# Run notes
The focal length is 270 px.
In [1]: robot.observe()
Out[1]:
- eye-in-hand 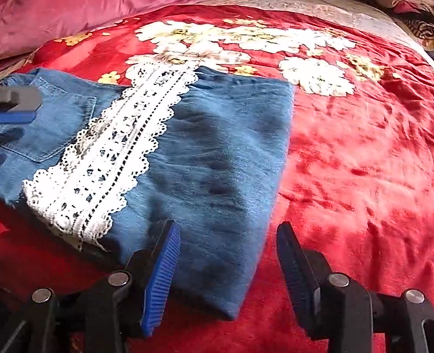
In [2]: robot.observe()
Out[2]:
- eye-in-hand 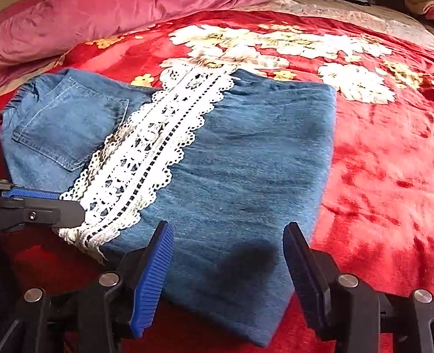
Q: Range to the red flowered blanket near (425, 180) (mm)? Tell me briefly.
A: About 171 millimetres from the camera.
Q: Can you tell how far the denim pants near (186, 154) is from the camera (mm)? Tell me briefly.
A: That's 189 millimetres.
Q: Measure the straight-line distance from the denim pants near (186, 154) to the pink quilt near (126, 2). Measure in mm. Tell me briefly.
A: About 551 millimetres, straight-line.
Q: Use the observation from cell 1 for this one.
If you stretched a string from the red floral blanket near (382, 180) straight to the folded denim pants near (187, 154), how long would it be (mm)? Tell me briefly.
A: 162 millimetres
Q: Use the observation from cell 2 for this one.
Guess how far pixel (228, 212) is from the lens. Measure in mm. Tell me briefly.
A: Roughly 157 millimetres.
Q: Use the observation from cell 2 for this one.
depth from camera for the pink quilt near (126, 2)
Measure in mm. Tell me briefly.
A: Roughly 515 millimetres from the viewpoint.
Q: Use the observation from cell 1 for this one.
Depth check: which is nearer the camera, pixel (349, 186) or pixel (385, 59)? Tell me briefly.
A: Looks like pixel (349, 186).
